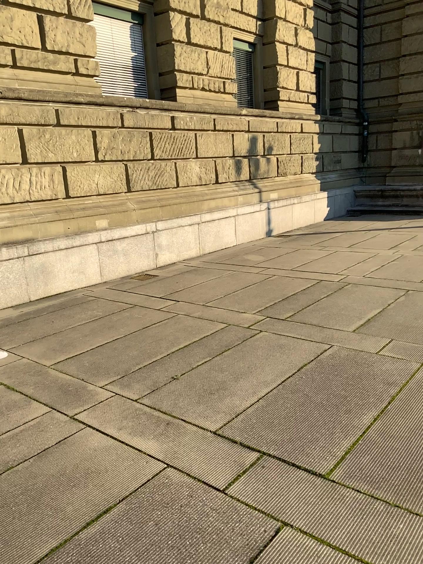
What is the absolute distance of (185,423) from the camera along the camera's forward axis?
3010mm

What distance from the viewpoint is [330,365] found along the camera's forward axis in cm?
372

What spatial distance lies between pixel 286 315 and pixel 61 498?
313 centimetres

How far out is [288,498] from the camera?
2.12 m

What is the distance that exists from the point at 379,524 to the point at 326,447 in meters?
0.73

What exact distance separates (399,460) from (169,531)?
4.09 feet

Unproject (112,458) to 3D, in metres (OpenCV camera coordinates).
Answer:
(-0.56, 1.04, 2.66)

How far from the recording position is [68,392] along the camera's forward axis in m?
3.53

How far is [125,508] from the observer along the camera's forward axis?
2.26 meters

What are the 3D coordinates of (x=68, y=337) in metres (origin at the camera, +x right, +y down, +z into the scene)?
(-1.44, 0.62, 4.72)

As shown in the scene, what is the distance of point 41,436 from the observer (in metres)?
2.95

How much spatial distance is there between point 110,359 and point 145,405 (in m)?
0.97

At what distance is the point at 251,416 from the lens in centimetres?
305

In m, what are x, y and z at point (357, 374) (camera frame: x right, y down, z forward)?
(1.11, 0.75, 3.53)

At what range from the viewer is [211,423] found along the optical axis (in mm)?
3014

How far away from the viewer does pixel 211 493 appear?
2.33 meters

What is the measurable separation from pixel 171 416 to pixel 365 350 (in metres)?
1.84
